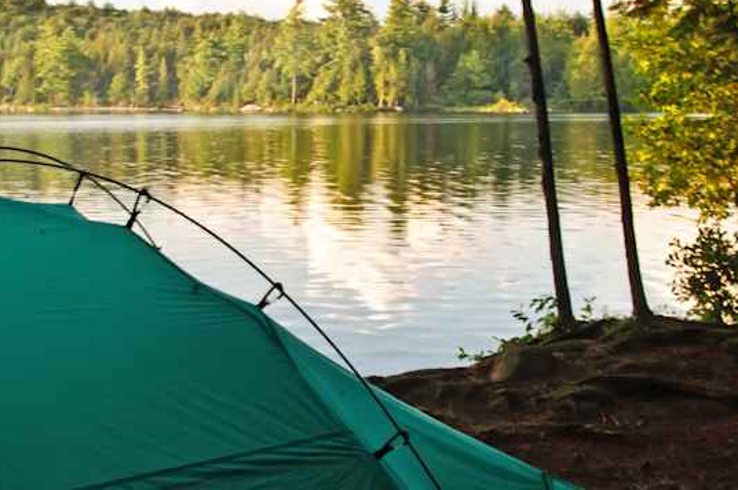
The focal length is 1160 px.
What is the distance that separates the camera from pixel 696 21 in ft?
49.1

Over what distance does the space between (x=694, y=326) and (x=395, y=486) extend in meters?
5.94

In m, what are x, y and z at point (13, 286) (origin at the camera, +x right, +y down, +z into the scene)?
(-1.49, 0.18, 4.75)

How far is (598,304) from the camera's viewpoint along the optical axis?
60.8 feet

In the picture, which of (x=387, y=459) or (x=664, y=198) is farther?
(x=664, y=198)

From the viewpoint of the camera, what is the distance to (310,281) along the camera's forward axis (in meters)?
20.9

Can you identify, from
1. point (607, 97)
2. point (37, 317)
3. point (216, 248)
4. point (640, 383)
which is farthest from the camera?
point (216, 248)

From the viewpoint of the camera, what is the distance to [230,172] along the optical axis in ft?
133

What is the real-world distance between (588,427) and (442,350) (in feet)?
27.7

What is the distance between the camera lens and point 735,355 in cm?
900

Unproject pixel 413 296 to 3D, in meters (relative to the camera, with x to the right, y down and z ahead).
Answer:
(0.74, 0.87, 19.55)

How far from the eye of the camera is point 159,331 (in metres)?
4.83

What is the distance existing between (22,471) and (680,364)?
5.94m

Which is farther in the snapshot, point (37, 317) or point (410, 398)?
point (410, 398)

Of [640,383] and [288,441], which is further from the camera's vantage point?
[640,383]

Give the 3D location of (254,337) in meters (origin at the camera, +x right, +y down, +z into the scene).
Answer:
(-0.50, 0.40, 4.96)

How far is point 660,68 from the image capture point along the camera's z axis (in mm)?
20840

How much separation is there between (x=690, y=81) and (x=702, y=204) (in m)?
2.17

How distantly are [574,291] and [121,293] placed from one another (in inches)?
610

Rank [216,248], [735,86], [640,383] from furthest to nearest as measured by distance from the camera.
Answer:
[216,248] > [735,86] > [640,383]

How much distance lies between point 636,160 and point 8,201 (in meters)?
18.5

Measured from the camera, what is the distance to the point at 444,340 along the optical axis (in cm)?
1652

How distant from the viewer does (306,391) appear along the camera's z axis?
4918mm
